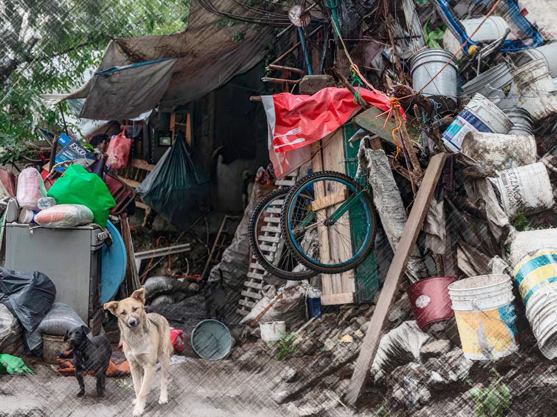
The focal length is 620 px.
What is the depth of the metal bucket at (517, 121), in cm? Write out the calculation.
Endpoints: (502, 108), (532, 134)
True size ≈ 36.0 cm
Apparent size = √((532 − 502)² + (134 − 108)²) = 40 px
Distance = focal length × true size ÷ apparent size = 620 × 36.0 ÷ 40 = 558.0 cm
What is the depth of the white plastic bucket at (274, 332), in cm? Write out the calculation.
Endpoints: (260, 332), (286, 332)
True size ≈ 24.3 cm
Apparent size = 286 − 260 = 26 px
Distance = focal length × true size ÷ apparent size = 620 × 24.3 ÷ 26 = 579.5 cm
